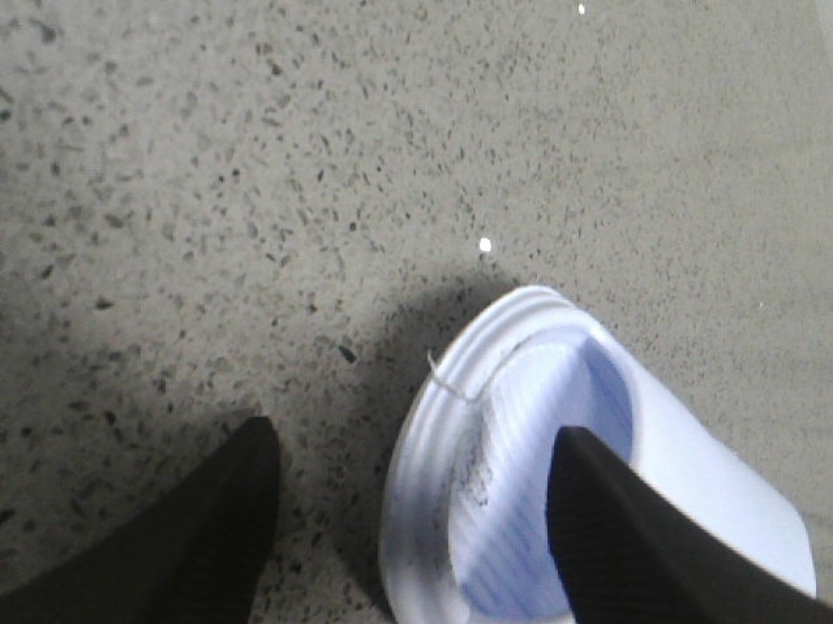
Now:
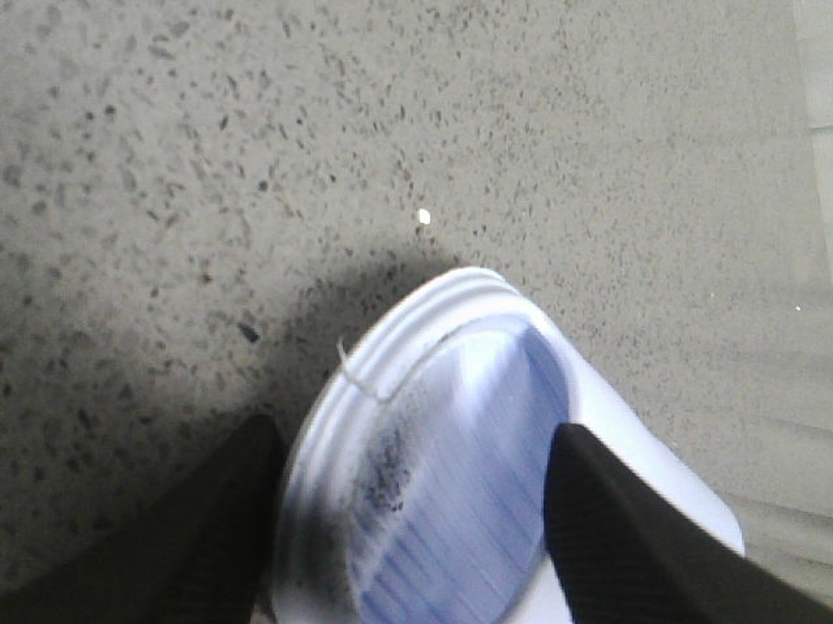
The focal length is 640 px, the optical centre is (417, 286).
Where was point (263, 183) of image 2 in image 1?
[353, 224]
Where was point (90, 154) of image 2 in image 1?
[223, 210]
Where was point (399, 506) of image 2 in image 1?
[485, 500]
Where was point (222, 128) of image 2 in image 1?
[319, 180]
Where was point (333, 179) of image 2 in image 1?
[407, 216]
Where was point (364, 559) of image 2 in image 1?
[461, 546]
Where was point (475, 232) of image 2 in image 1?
[531, 255]
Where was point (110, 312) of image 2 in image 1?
[242, 340]
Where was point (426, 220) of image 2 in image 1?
[488, 248]
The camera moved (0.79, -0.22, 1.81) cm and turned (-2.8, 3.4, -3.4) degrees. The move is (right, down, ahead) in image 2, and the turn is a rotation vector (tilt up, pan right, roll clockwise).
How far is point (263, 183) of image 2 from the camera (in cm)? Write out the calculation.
In image 1: (353, 224)
Lens distortion: small
Corrected for the turn = (353, 224) rotated by (2.8, -3.4, 3.4) degrees = (319, 187)
Parallax in x = 319 - 263 = 56 px
Pixels from centre = 319 - 417 = -98 px
Depth = (focal length * move right - pixels from centre * move ahead) / parallax = (640 * 0.79 - (-98) * 1.81) / 56 = (505.6 - (-177.38)) / 56 = 682.98 / 56 = 12.2 cm
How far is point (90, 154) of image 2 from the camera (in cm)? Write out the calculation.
In image 1: (223, 210)
Lens distortion: small
Corrected for the turn = (223, 210) rotated by (2.8, -3.4, 3.4) degrees = (185, 163)
Parallax in x = 185 - 90 = 95 px
Pixels from centre = 185 - 417 = -232 px
Depth = (focal length * move right - pixels from centre * move ahead) / parallax = (640 * 0.79 - (-232) * 1.81) / 95 = (505.6 - (-419.92)) / 95 = 925.52 / 95 = 9.7 cm
